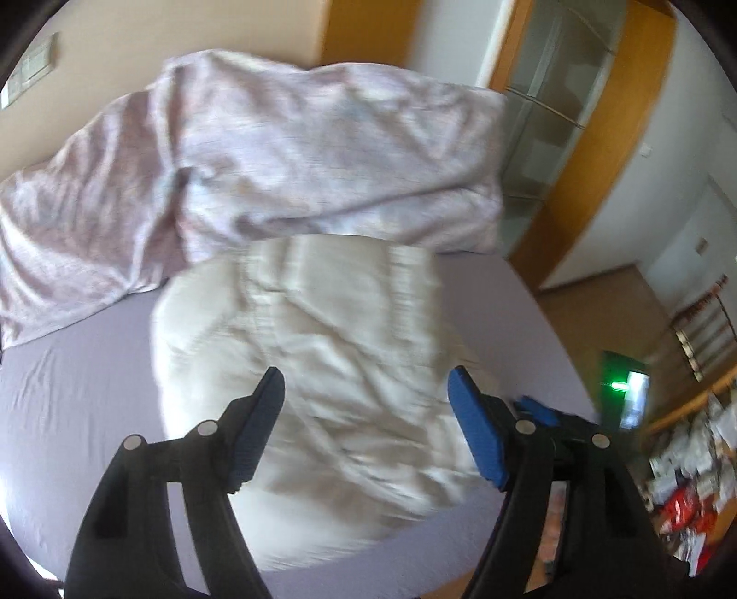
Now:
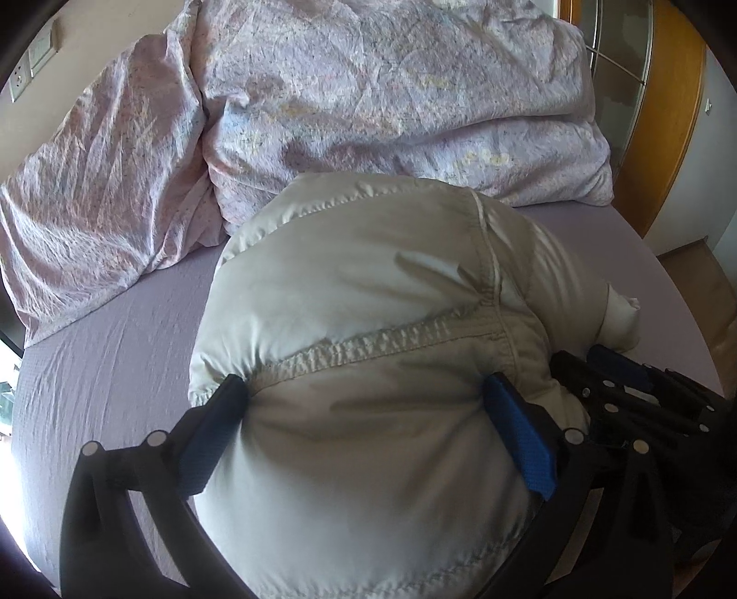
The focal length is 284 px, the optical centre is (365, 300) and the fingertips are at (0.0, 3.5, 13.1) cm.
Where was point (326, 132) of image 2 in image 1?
[266, 209]
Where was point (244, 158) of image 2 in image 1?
[206, 221]
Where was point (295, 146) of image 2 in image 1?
[243, 217]
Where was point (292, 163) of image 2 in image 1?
[241, 229]
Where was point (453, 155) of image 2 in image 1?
[355, 221]
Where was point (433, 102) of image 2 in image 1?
[340, 189]
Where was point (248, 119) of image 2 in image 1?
[211, 191]
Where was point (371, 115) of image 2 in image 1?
[295, 198]
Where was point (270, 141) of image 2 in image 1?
[226, 212]
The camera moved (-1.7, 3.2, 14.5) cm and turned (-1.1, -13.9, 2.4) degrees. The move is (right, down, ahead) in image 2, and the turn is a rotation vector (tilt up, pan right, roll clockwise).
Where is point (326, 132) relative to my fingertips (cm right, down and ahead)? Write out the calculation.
Match in image 1: (266, 209)
Lens distortion: too large to triangulate
Depth: about 23.3 cm
Right of the camera: about -3.7 cm
Down from the camera: about -15.9 cm
From the fingertips = (right, down, depth) - fingertips = (-3.7, -15.9, 23.3) - (0.0, 3.5, 13.1) = (-3.7, -19.4, 10.2) cm
Would the fingertips close on that exact spot? no
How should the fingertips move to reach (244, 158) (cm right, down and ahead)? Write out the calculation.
Match in image 1: (206, 221)
Lens distortion: too large to triangulate
Depth: about 24.2 cm
Right of the camera: about -12.2 cm
Down from the camera: about -14.3 cm
From the fingertips = (right, down, depth) - fingertips = (-12.2, -14.3, 24.2) - (0.0, 3.5, 13.1) = (-12.2, -17.8, 11.1) cm
Would the fingertips close on that exact spot? no
